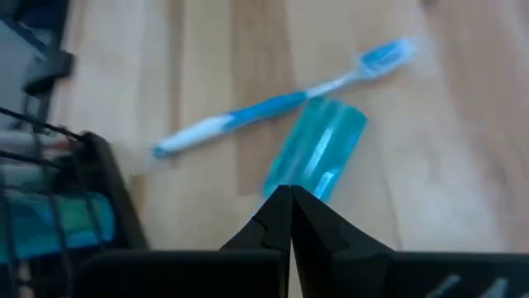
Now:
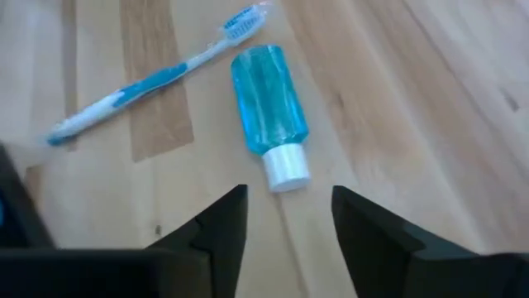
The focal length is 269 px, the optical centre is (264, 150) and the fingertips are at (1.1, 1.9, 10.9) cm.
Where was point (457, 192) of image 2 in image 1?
out of view
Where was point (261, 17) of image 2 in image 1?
[407, 55]
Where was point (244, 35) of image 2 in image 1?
[382, 71]
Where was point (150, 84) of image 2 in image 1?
[262, 112]
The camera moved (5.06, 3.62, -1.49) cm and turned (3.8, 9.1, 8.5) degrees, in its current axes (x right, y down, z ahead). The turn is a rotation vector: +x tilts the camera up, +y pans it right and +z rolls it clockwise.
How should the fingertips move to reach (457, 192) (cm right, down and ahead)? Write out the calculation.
Match in image 1: out of view, so can't triangulate
Depth ≈ 13.8 cm
Right of the camera = (x − centre x) × depth ÷ focal length = (457 − 264) × 13.8 ÷ 269 = 9.9 cm
Down from the camera = (y − centre y) × depth ÷ focal length = (192 − 150) × 13.8 ÷ 269 = 2.2 cm
Offset = (right, down, depth) − fingertips = (9.9, 2.2, 13.8) − (1.1, 1.9, 10.9) = (8.8, 0.3, 2.9) cm
Is that point where the fingertips would close? no
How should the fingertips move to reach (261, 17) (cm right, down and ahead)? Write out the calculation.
Match in image 1: (407, 55)
Lens distortion: small
Without the rotation = (407, 55) rotated by (-3.8, -9.1, -8.5) degrees = (341, 65)
Shift in x = 341 − 261 = 80 px
Pixels from centre = 341 − 264 = 77 px
Depth = (focal length × move right − pixels from centre × move ahead) ÷ shift = (269 × 5.06 − 77 × (-1.49)) ÷ 80 = (1361.14 − (-114.73)) ÷ 80 = 1475.87 ÷ 80 = 18.4 cm
Right of the camera = (x − centre x) × depth ÷ focal length = (261 − 264) × 18.4 ÷ 269 = -0.2 cm
Down from the camera = (y − centre y) × depth ÷ focal length = (17 − 150) × 18.4 ÷ 269 = -9.1 cm
Offset = (right, down, depth) − fingertips = (-0.2, -9.1, 18.4) − (1.1, 1.9, 10.9) = (-1.3, -11.0, 7.5) cm
Is that point where the fingertips would close? no
